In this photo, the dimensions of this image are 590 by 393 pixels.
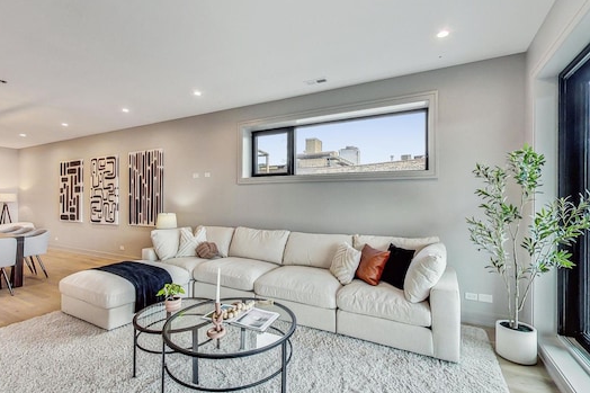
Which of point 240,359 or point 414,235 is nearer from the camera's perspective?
point 240,359

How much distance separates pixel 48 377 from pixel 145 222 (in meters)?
3.79

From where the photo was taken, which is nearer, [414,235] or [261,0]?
[261,0]

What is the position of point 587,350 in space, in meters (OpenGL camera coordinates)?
(2.17, -1.15, -2.23)

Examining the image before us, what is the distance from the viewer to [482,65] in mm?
3127

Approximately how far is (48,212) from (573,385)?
31.2 feet

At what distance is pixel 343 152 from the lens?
4004 mm

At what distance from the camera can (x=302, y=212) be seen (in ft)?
13.2

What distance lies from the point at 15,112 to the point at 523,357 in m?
7.25

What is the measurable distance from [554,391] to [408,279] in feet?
3.58

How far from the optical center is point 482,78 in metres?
3.13

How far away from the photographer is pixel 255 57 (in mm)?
3013

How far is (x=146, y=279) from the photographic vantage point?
9.71 feet

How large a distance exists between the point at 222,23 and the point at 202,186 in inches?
116

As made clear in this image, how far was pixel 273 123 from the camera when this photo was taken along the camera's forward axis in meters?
4.27

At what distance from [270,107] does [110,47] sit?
6.85 ft

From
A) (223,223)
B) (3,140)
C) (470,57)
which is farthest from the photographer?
(3,140)

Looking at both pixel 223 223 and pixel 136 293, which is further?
pixel 223 223

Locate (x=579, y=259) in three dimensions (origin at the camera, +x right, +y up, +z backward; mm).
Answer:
(2234, -498, -2373)

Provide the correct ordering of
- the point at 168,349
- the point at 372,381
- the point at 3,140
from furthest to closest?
the point at 3,140 > the point at 168,349 > the point at 372,381

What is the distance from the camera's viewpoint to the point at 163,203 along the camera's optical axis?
5291 mm

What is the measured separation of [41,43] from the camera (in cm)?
263

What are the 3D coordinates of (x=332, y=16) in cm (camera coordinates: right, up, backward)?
(30, 144, -236)
